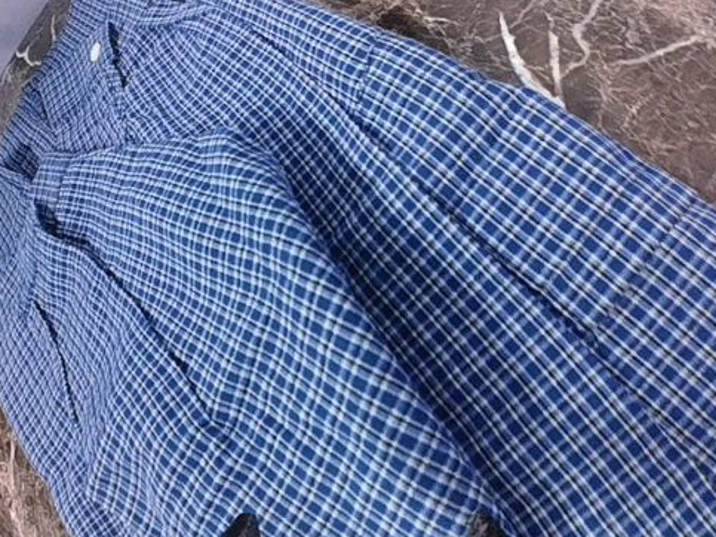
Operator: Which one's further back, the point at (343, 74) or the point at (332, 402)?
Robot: point at (343, 74)
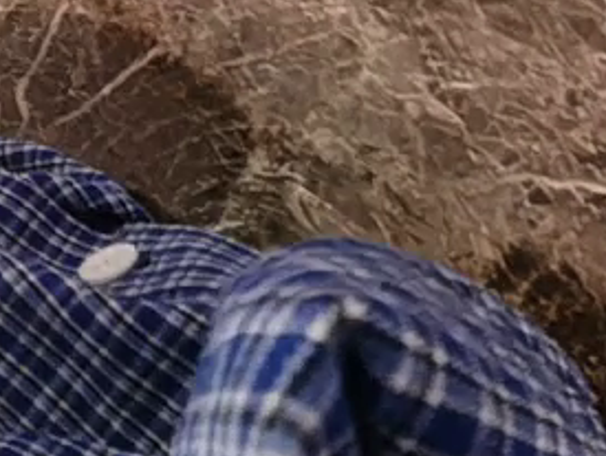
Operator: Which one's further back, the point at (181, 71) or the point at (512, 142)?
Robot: point at (181, 71)
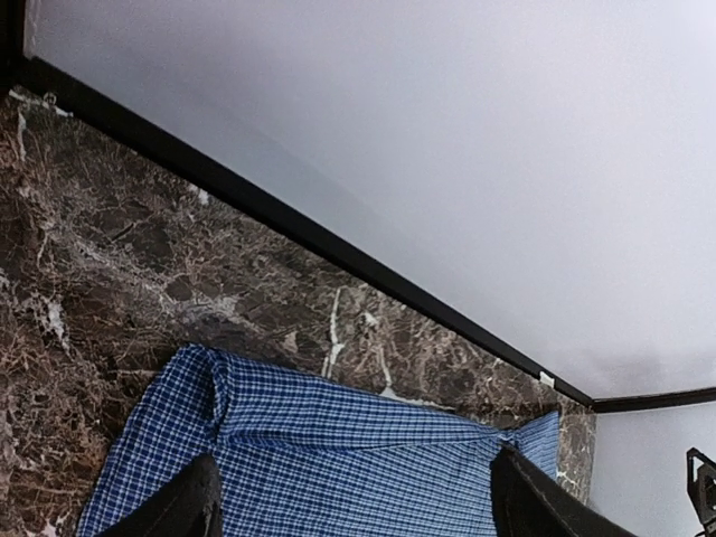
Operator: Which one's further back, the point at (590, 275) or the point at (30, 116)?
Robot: point at (590, 275)
